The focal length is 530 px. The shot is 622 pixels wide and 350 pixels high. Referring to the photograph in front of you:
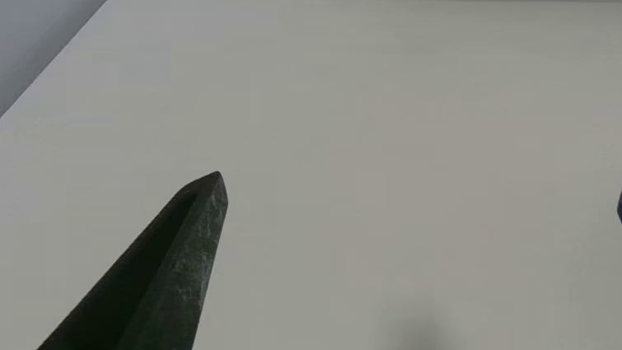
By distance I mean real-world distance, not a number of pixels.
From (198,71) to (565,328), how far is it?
261mm

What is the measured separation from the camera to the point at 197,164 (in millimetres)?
280

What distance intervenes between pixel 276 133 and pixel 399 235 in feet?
0.322

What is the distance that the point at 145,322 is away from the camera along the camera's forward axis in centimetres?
8.1

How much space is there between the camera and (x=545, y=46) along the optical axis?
341 mm

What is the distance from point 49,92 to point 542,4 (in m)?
0.341

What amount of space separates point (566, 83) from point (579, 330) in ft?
0.573

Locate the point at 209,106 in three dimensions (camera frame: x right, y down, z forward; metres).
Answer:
(-0.057, -0.038, 0.317)

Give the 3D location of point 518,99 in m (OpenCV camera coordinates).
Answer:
(0.121, -0.044, 0.298)

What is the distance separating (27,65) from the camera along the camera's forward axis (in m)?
0.375

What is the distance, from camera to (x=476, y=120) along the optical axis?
0.941 feet

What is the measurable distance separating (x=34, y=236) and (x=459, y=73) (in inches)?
9.56

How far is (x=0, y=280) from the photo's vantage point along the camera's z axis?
0.769 feet

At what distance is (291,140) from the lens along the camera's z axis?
0.287 m

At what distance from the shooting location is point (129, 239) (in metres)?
0.244

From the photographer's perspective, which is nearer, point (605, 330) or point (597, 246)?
point (605, 330)

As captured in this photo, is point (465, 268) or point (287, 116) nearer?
point (465, 268)

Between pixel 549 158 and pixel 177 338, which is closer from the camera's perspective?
pixel 177 338

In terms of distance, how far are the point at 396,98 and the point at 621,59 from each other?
0.501 feet

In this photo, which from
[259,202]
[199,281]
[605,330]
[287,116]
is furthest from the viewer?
[287,116]

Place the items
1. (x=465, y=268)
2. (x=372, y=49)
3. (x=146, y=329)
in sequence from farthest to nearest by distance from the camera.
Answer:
(x=372, y=49) > (x=465, y=268) > (x=146, y=329)

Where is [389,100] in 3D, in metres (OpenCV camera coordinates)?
(0.046, -0.043, 0.307)

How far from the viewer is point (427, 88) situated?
31.3 cm
